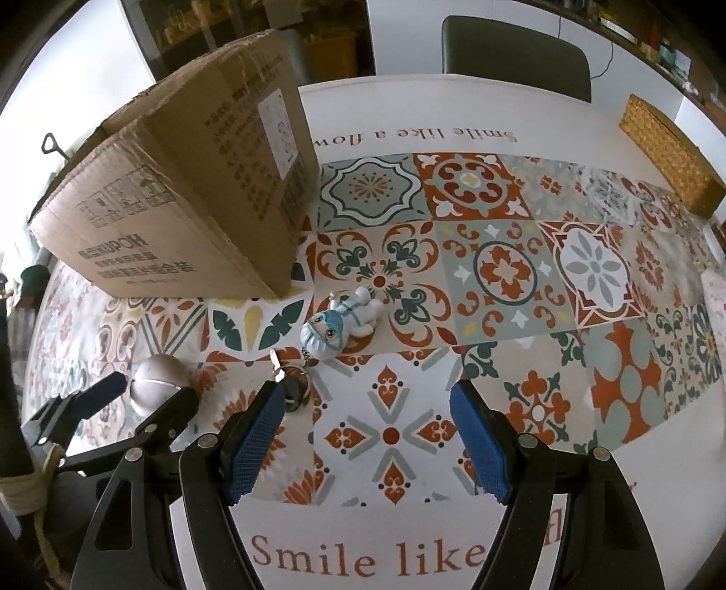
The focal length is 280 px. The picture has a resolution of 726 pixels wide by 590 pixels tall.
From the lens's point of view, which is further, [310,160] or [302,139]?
[310,160]

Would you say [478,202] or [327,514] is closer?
[327,514]

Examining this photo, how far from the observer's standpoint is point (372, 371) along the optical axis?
0.542ft

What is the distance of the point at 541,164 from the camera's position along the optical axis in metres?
0.233

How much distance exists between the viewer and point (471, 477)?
0.132 meters

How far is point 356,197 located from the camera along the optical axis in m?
0.228

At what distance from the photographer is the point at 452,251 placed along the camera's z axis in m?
0.194

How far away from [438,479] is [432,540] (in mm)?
41

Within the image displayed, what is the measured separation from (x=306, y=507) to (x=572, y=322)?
8.40 inches

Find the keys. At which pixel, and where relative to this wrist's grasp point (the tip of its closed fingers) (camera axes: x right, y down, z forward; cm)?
[291,390], offset (-4.6, 1.0, 2.8)

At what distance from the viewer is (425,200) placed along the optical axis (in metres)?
0.218

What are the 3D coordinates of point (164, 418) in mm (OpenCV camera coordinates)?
(-103, 54, 108)

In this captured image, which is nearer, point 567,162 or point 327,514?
point 327,514

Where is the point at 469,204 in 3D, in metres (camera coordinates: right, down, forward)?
(0.086, -0.092, 0.213)

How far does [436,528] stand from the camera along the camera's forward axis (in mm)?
121

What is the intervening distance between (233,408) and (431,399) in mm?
127

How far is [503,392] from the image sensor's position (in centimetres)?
15.0

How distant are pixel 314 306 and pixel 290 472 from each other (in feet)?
0.360
